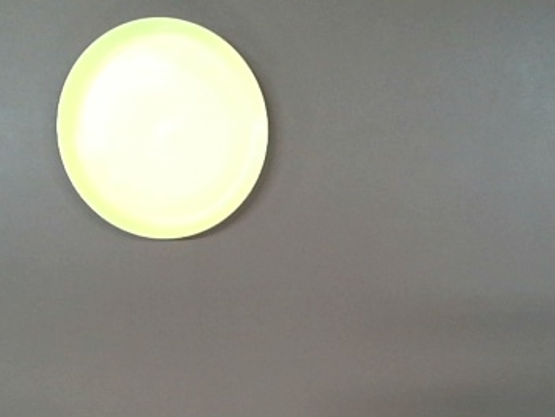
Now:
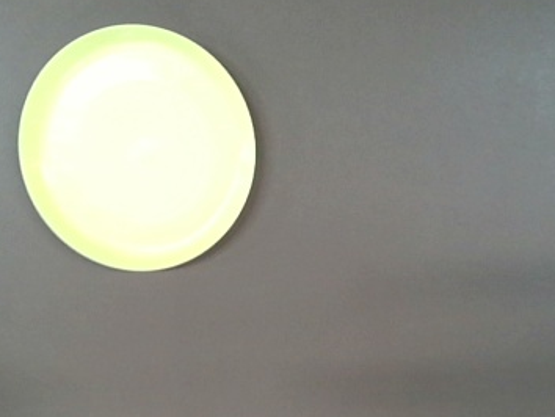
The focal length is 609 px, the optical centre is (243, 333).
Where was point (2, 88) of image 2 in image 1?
[42, 73]
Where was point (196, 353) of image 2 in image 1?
[209, 318]
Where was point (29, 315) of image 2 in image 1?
[57, 280]
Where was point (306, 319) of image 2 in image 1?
[310, 288]
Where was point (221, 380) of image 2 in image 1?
[231, 343]
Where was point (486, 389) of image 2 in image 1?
[475, 358]
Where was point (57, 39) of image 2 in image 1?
[92, 31]
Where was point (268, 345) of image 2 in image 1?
[275, 312]
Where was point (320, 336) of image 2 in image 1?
[322, 304]
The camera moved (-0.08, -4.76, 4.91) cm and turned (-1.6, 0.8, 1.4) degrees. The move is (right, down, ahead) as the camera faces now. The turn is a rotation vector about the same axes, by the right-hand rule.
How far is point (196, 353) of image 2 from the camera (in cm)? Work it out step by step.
Match in image 1: (209, 318)
Lens distortion: small
Without the rotation = (209, 318) rotated by (1.6, -0.8, -1.4) degrees = (200, 302)
Parallax in y = 302 − 353 = -51 px
Pixels from centre = 302 − 333 = -31 px
Depth = (focal length × move down − pixels from centre × move ahead) / parallax = (609 × (-4.76) − (-31) × 4.91) / (-51) = (-2898.84 − (-152.21)) / (-51) = -2746.63 / (-51) = 53.9 cm
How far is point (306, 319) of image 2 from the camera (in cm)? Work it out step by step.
Match in image 1: (310, 288)
Lens distortion: small
Without the rotation = (310, 288) rotated by (1.6, -0.8, -1.4) degrees = (300, 269)
Parallax in y = 269 − 319 = -50 px
Pixels from centre = 269 − 333 = -64 px
Depth = (focal length × move down − pixels from centre × move ahead) / parallax = (609 × (-4.76) − (-64) × 4.91) / (-50) = (-2898.84 − (-314.24)) / (-50) = -2584.6 / (-50) = 51.7 cm
